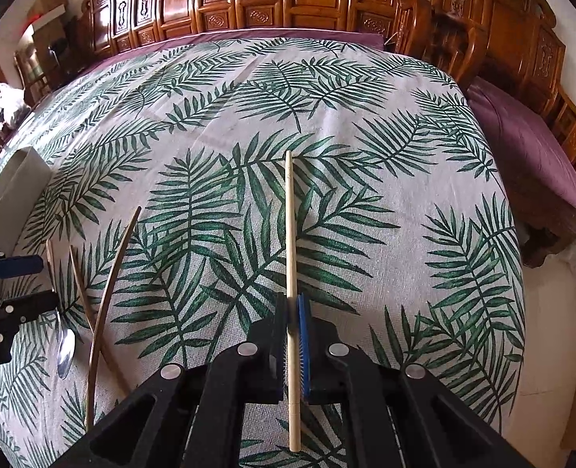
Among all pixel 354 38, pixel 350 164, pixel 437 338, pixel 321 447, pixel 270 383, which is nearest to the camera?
pixel 270 383

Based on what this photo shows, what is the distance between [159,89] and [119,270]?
268 mm

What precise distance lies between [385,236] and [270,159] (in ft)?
0.327

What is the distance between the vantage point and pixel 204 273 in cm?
13.5

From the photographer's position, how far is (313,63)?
277 millimetres

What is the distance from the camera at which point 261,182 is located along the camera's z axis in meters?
0.167

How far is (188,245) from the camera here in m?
0.145

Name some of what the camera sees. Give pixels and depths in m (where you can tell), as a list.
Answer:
- pale chopstick (290, 233): 0.144 m
- purple-cushioned bench (532, 153)
- container (19, 180)

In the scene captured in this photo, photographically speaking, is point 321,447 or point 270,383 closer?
point 270,383

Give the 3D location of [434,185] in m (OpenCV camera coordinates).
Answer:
(0.114, -0.039, 0.166)

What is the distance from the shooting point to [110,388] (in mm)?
99

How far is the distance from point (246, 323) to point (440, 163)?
19.8cm

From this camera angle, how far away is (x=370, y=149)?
0.603 ft

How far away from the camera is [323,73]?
10.12 inches

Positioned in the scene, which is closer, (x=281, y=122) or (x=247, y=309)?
(x=247, y=309)

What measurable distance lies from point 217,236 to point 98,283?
0.098 meters

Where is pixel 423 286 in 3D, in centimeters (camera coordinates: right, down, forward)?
(8.0, 3.1, 12.8)

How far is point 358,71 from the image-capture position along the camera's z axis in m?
0.265
